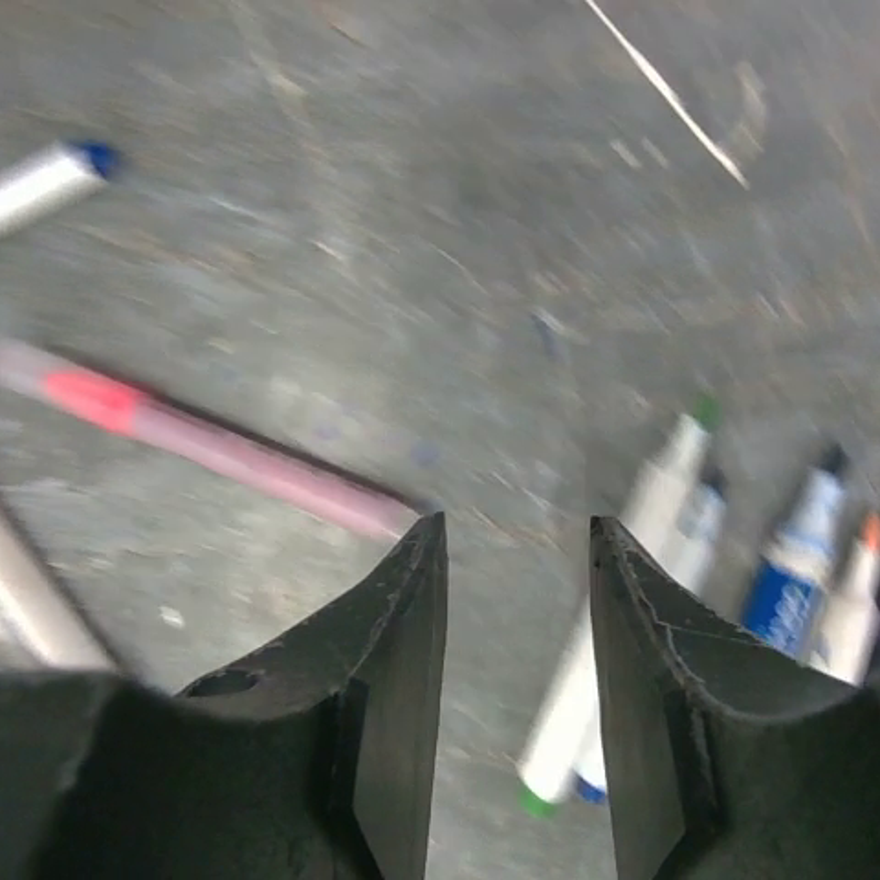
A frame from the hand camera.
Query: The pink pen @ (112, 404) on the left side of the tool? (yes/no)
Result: Yes
